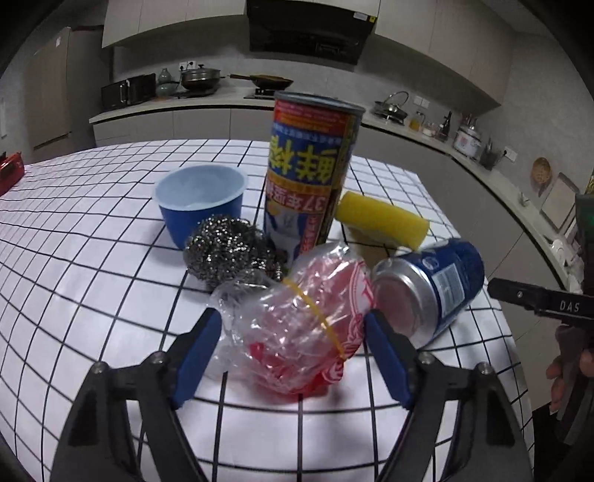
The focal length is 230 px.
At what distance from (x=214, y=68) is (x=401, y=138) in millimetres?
1651

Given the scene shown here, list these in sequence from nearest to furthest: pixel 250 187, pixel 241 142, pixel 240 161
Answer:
pixel 250 187 < pixel 240 161 < pixel 241 142

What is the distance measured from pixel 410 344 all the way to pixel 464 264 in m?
0.099

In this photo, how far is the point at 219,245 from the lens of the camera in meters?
0.140

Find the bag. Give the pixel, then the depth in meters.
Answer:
[297,326], 0.101 meters

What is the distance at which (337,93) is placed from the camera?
62.09 inches

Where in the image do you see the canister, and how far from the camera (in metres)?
(307, 174), 0.122 metres

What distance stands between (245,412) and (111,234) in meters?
0.216

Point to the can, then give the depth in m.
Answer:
[438, 281], 0.114 m

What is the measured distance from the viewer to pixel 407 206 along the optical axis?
30.9 cm

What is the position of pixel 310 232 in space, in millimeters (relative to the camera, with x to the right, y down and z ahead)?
(14, -14, 151)

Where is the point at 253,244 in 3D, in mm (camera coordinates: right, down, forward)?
(-24, -6, 148)

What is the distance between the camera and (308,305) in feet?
0.343

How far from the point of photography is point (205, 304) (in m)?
0.153

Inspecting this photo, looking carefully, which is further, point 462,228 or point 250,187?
point 462,228

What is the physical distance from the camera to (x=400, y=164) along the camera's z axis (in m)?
1.467

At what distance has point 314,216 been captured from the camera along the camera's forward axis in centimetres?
14.2

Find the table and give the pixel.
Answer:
(92, 230)

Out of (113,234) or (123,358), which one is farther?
(113,234)

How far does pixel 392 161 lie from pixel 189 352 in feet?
5.742

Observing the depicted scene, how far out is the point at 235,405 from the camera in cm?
10.7
